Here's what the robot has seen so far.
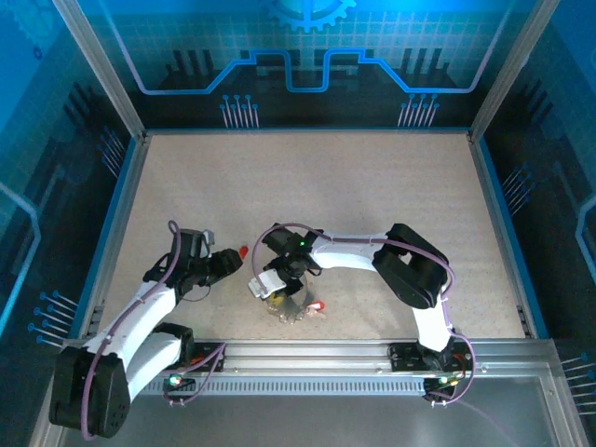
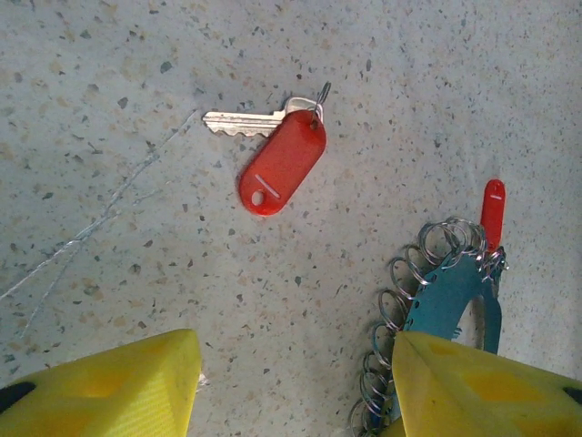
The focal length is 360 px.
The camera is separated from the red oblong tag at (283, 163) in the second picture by 0.14m.
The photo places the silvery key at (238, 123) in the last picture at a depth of 0.13m.
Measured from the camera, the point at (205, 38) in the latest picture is 0.12m away.
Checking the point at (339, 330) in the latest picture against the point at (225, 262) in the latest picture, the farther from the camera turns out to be the point at (339, 330) in the latest picture.
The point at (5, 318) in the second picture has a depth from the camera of 0.10m.
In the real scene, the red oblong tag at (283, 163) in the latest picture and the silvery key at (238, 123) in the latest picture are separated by 0.02m, point to point.
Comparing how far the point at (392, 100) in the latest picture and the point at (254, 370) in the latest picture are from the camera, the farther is the point at (392, 100) in the latest picture.
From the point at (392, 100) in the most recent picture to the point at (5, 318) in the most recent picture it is 0.18m.
